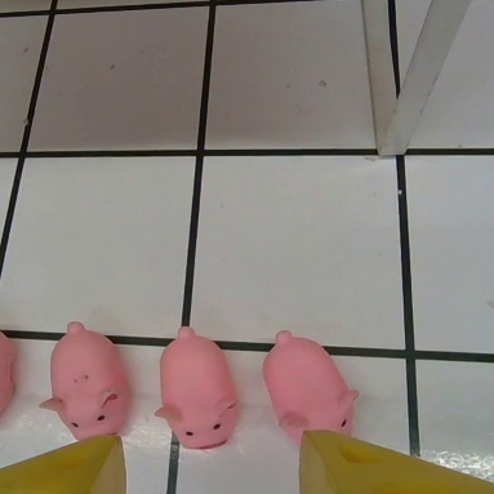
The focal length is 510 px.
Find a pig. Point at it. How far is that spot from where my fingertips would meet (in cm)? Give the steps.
Where the fingertips would meet: at (210, 461), depth ≈ 9.3 cm
Pig: at (201, 413), depth ≈ 20.0 cm
Ahead = object depth - fingertip depth = 20.0 - 9.3 = 10.7 cm
Right of the fingertips ≈ -0.1 cm
Down from the fingertips ≈ 2.0 cm
Distance = √(ahead² + right² + down²) = √(10.7² + (-0.1)² + 2.0²) = 10.9 cm
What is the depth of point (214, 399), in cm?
20.2
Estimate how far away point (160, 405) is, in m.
0.23
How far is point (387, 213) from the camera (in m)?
0.24
